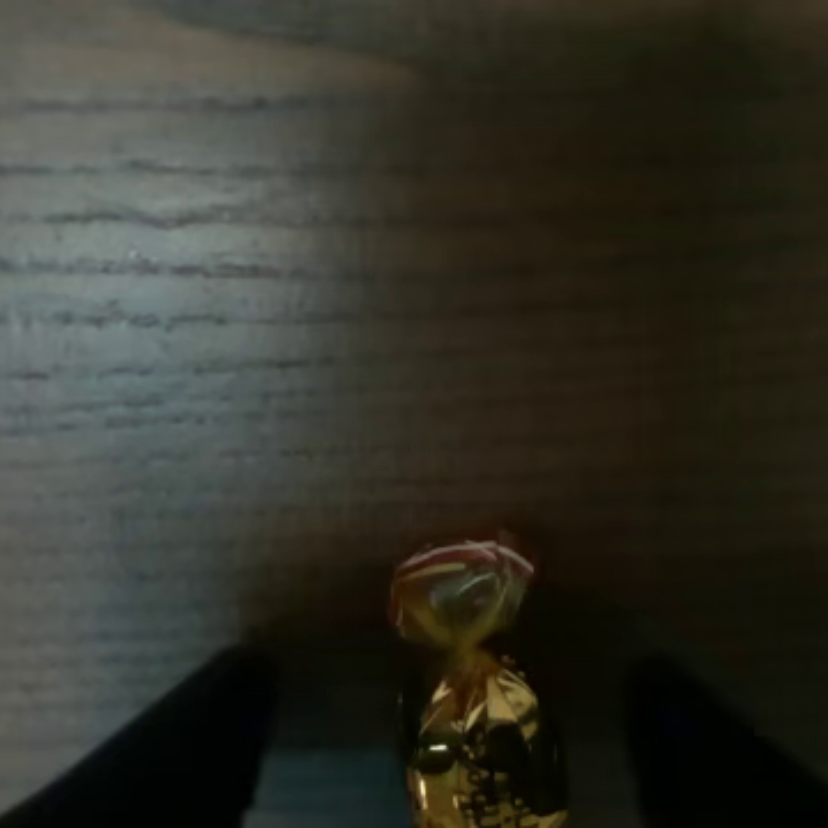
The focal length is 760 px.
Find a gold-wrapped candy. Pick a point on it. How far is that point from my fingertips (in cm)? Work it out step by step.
Where the fingertips would meet: pixel (458, 652), depth: about 9.9 cm
Gold-wrapped candy: pixel (484, 746), depth: about 8.7 cm
Ahead = object depth - fingertip depth = 8.7 - 9.9 = -1.2 cm
Right of the fingertips: about 0.3 cm
Down from the fingertips: about 0.7 cm
Distance = sqrt(ahead^2 + right^2 + down^2) = sqrt((-1.2)^2 + 0.3^2 + 0.7^2) = 1.4 cm
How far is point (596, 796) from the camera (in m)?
0.061
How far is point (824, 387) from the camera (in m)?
0.096
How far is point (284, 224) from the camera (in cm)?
8.8
